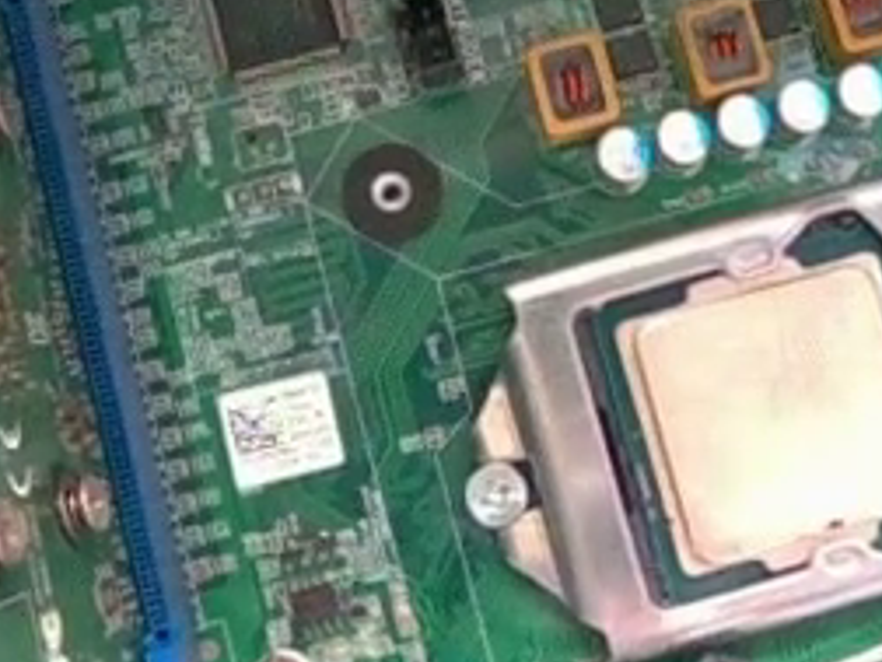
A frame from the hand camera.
Prompt: Compared with the motherboard located at (488, 176), which side is the small white sticker located at (278, 429) on in the image, left or right?
Response: left

Prompt: Tell me whether the motherboard located at (488, 176) needs to go down or up in the image to reach the small white sticker located at (278, 429).
Response: down

